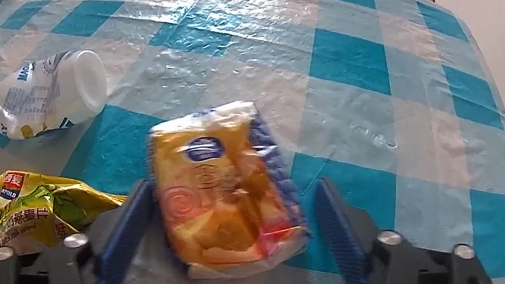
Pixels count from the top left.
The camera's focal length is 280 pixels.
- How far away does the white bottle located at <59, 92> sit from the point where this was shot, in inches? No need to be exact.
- 5in
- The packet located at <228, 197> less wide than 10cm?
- yes
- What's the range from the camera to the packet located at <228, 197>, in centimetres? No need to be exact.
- 11cm
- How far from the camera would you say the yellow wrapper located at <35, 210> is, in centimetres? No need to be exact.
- 8cm
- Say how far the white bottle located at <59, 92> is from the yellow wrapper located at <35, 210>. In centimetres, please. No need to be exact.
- 7cm
